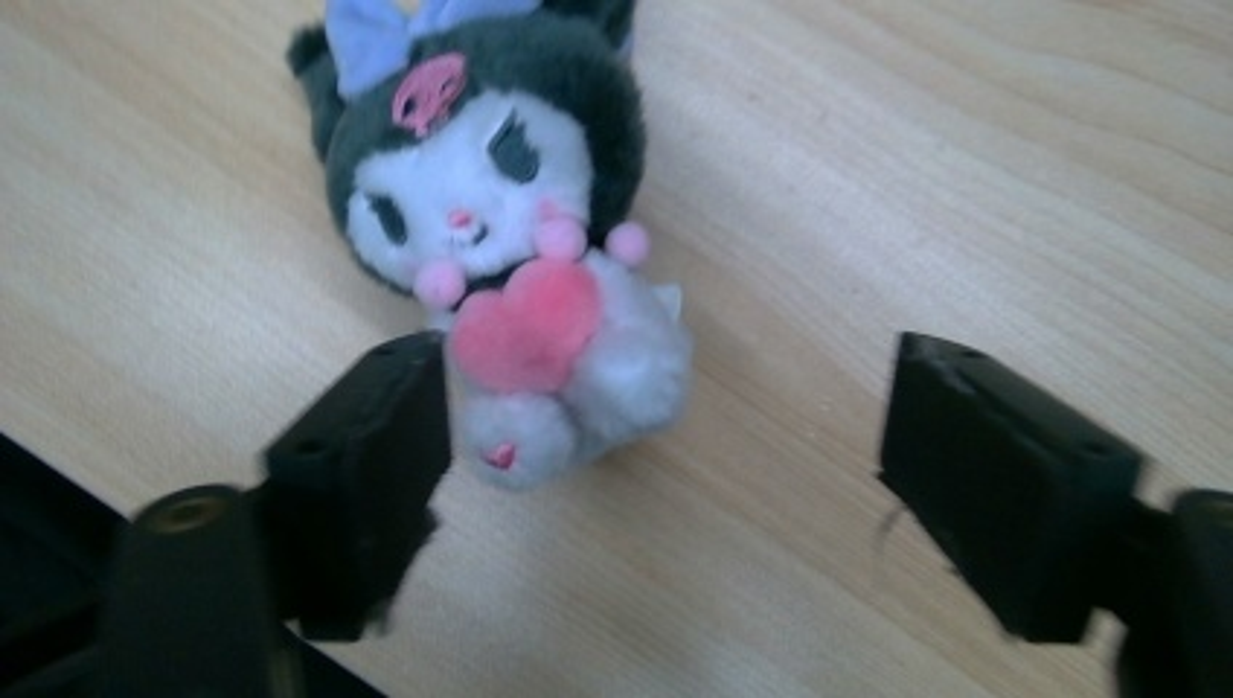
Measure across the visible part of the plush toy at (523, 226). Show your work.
Actual size ≈ 6.1 cm
Edges: (355, 256), (630, 208)
Size in the image = √((630 − 355)² + (256 − 208)²) = 279 px
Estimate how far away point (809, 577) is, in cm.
17.0
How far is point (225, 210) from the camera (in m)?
0.171
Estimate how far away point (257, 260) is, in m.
0.171
